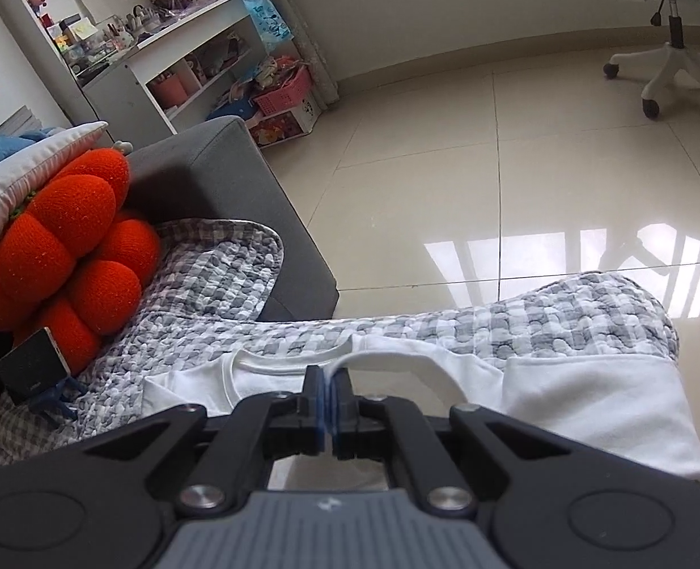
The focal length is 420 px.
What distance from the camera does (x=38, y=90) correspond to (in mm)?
990

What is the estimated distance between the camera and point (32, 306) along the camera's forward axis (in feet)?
1.679

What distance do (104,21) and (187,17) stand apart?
0.542m

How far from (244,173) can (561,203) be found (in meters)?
0.762

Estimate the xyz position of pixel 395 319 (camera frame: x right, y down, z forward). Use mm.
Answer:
(47, 36, 430)

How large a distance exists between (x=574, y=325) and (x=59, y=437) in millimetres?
652

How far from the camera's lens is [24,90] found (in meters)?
0.941

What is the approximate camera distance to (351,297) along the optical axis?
1039 millimetres

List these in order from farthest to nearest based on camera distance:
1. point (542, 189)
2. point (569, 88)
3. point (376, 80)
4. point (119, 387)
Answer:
point (376, 80) > point (569, 88) > point (542, 189) > point (119, 387)

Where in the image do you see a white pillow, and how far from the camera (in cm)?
[12, 193], 48.5 cm

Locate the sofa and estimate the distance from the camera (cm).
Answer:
(233,170), 68.5 cm

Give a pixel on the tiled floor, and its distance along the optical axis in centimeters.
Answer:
(493, 193), 108.5 centimeters

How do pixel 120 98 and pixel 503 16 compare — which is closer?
pixel 120 98

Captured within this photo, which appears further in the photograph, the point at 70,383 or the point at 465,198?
the point at 465,198

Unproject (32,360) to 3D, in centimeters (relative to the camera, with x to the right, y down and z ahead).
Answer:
(-44.2, 11.0, 46.0)

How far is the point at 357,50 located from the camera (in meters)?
1.805

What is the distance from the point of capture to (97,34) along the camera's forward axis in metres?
1.046

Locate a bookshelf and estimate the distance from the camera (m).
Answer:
[142,12], 1.302 m

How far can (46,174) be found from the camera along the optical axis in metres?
0.550

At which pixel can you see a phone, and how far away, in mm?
(32, 366), 462 mm

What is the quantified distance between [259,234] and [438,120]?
1.066 meters

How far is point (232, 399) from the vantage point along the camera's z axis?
383 mm
